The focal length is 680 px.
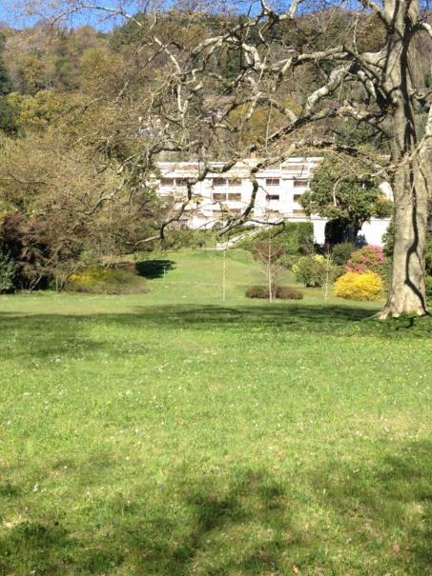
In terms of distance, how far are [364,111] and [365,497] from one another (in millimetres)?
13822

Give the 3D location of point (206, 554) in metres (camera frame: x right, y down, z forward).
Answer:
(-0.06, 1.64, 4.12)

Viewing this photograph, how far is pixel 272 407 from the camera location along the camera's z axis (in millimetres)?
7904

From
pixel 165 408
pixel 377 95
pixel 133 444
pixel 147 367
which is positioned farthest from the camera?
pixel 377 95

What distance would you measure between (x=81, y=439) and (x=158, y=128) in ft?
36.3

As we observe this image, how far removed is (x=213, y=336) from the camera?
14871mm

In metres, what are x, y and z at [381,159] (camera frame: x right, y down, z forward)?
(3.73, -2.89, 15.37)

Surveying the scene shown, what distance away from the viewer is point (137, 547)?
4.20m

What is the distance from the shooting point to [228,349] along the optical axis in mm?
12862

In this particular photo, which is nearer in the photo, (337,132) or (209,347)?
(209,347)

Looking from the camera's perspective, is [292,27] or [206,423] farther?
[292,27]

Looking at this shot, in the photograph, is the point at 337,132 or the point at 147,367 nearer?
the point at 147,367

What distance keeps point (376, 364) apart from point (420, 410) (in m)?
3.44

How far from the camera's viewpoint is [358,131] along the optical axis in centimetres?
2597

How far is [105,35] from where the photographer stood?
20.3 meters

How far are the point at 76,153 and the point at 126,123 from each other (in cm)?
609

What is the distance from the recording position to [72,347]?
12.9 meters

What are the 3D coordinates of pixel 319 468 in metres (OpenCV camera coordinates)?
(0.89, 1.54, 5.70)

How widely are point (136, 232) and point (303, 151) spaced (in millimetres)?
22578

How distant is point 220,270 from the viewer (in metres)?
49.1

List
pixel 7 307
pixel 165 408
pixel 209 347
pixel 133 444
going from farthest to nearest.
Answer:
pixel 7 307
pixel 209 347
pixel 165 408
pixel 133 444

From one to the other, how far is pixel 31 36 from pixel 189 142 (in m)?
3.98

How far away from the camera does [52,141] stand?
1514 inches
